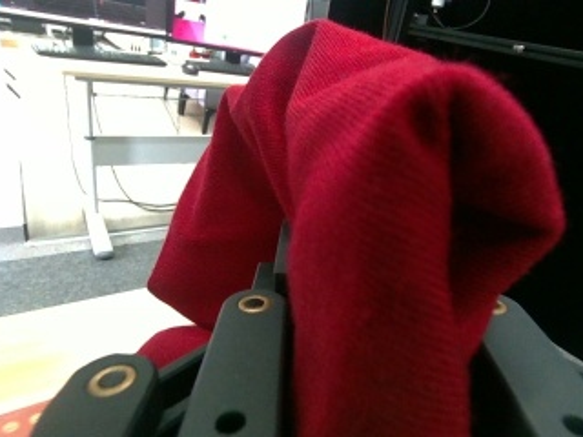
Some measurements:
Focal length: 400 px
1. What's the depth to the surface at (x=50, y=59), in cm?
138.9cm from the camera.
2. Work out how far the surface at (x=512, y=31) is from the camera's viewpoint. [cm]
Roughly 112.0cm from the viewpoint.
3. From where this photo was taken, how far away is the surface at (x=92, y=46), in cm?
Maybe 165.3cm.
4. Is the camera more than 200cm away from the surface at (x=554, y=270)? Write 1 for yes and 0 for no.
0
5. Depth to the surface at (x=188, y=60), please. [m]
It's 1.736m away.
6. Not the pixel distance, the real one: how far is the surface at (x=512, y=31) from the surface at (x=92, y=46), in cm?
Best guess: 157.1cm.
